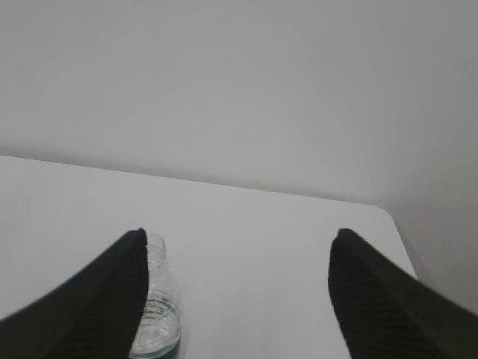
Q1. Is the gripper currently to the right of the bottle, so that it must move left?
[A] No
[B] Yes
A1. [B]

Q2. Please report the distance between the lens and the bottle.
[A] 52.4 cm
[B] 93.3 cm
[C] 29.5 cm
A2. [C]

